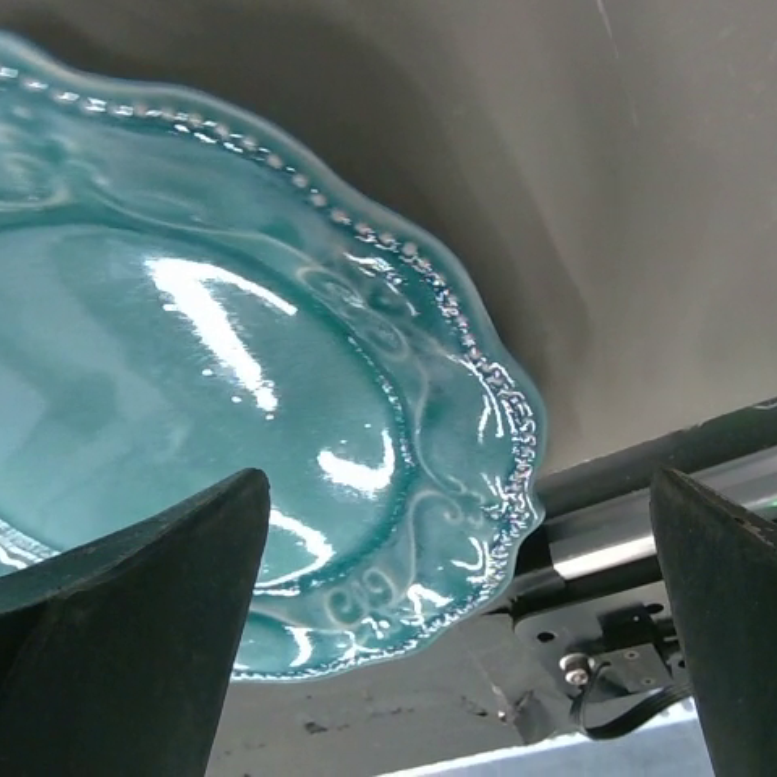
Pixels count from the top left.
the plate located at (x=190, y=308) depth along approach from the gripper tips: 3.0 cm
the plate located at (x=190, y=308) L-R distance from jaws: left 6.3 cm
